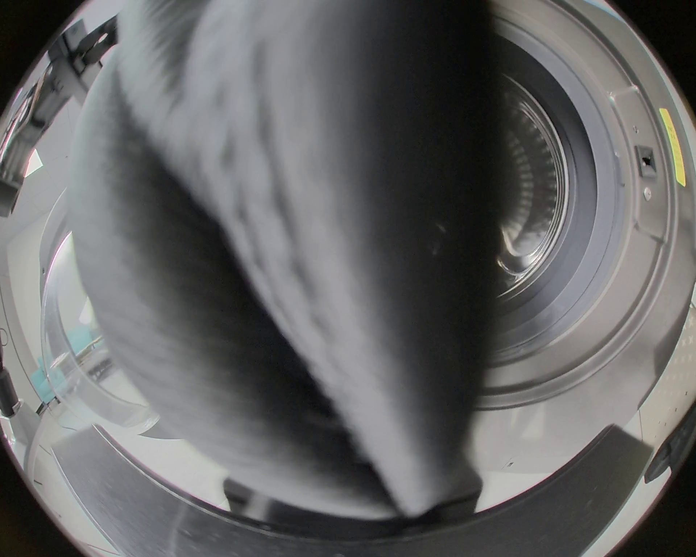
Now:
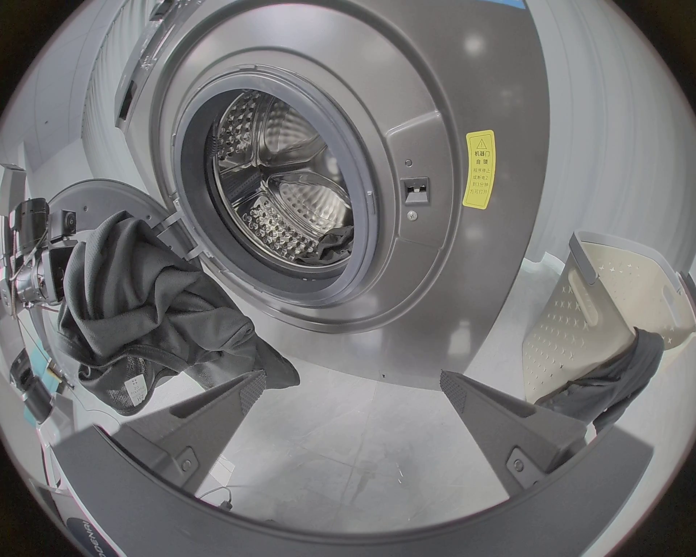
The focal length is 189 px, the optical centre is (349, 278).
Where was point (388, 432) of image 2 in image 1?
out of view
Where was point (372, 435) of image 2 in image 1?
out of view
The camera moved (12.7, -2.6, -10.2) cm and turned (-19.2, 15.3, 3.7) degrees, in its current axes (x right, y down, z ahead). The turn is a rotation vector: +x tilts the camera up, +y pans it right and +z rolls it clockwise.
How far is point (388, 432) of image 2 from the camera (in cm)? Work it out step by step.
Same point in image 1: out of view, so can't triangulate
Estimated depth ≈ 36.3 cm
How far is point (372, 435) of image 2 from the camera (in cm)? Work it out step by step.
Same point in image 1: out of view, so can't triangulate
Estimated depth ≈ 36.4 cm
